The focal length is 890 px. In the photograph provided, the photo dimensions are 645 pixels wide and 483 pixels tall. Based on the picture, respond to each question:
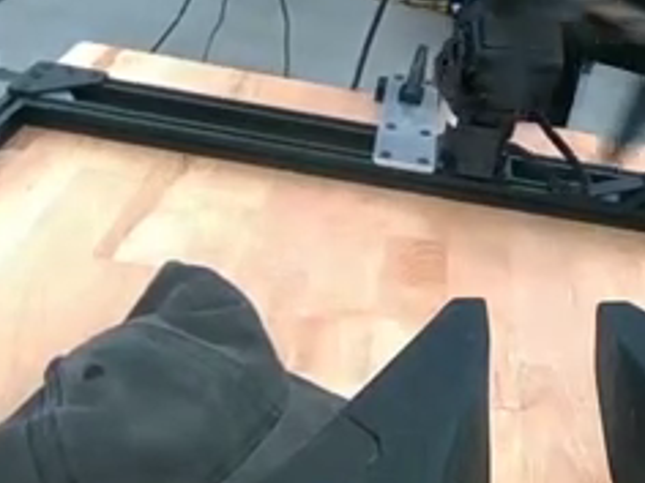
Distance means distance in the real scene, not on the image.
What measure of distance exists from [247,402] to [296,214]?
0.263 m

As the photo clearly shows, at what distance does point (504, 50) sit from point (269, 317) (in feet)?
0.864

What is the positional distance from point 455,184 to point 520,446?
0.906 ft

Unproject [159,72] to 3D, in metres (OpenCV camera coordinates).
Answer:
(-0.148, -0.159, 0.843)

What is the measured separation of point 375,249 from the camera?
0.656m

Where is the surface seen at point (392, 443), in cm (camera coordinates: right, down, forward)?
(0.6, 1.6, 7.0)

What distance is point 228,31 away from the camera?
10.200 ft

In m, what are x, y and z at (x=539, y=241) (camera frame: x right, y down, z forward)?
(0.174, 0.000, 0.693)

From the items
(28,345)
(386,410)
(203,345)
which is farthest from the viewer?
(28,345)

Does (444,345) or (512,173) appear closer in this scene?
(444,345)

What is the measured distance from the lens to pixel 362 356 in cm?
55.8

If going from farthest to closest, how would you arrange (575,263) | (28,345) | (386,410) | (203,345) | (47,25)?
(47,25) → (575,263) → (28,345) → (203,345) → (386,410)

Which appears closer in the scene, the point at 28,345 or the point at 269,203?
the point at 28,345

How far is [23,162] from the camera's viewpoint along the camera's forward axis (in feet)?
2.308

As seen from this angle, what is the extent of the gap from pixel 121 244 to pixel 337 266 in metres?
0.147

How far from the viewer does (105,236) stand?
634 millimetres

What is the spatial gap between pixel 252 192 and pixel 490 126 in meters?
0.197

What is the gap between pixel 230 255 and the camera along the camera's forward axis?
0.630 m

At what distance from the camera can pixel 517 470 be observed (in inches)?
19.24

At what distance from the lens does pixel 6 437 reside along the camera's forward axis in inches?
16.20

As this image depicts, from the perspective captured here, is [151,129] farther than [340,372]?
Yes

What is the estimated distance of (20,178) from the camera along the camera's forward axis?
2.248ft
